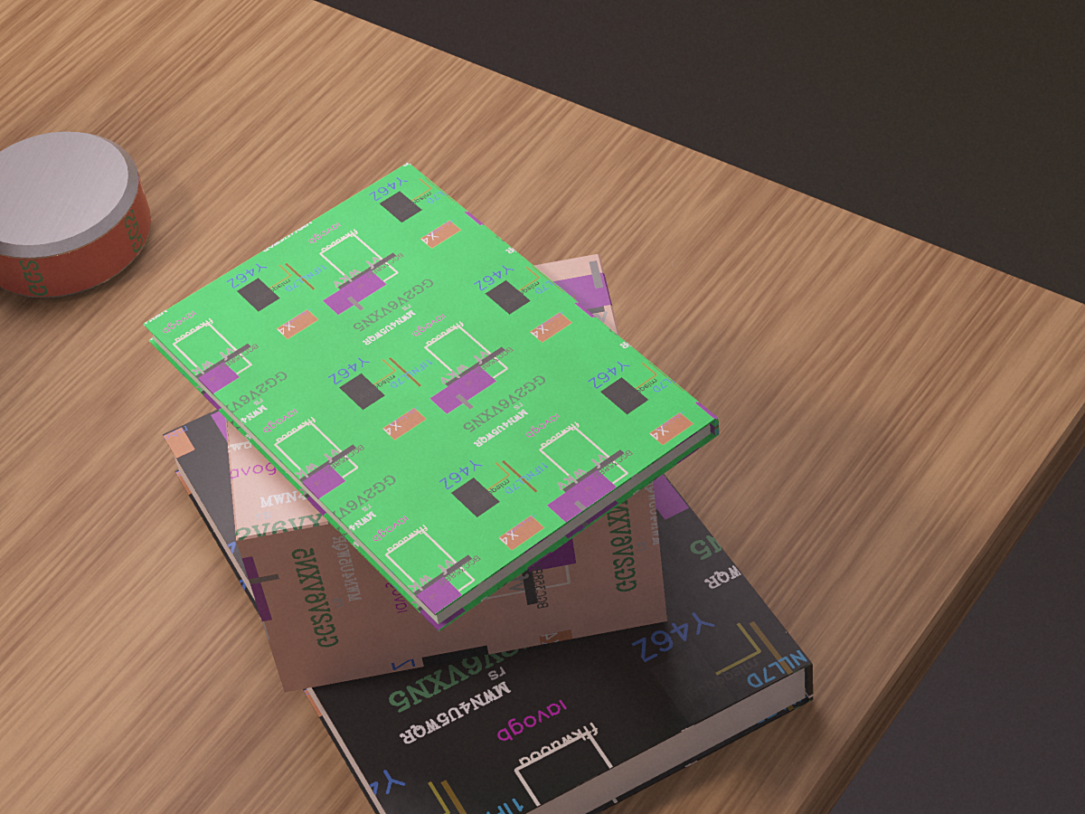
camera distance the spot at (x=270, y=240) minus the book at (x=429, y=391): 25cm
the can at (x=68, y=213) distance from lens: 110cm
the spot at (x=628, y=584) distance to camera: 90cm
the can at (x=68, y=213) distance from the book at (x=429, y=391): 30cm
closer one (the spot at (x=9, y=290), the spot at (x=577, y=801)): the spot at (x=577, y=801)
